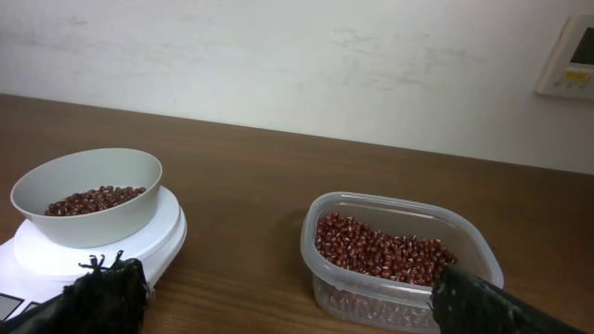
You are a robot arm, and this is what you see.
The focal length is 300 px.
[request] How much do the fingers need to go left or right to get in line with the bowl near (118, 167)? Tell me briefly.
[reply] Best guess: 198 millimeters to the left.
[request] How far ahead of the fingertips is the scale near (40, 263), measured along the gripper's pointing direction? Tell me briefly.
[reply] 124 millimeters along the approach axis.
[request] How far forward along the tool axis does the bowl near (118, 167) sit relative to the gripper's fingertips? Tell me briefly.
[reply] Something like 230 millimeters.
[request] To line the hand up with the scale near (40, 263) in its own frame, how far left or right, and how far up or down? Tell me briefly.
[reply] Shift 217 millimeters to the left and 109 millimeters down.
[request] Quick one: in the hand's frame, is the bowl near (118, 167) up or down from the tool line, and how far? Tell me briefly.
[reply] Go 68 millimeters down.
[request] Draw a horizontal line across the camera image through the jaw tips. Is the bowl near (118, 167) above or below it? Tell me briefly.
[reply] The bowl near (118, 167) appears above the jaw tips in the camera image.
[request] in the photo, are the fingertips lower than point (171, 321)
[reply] No.
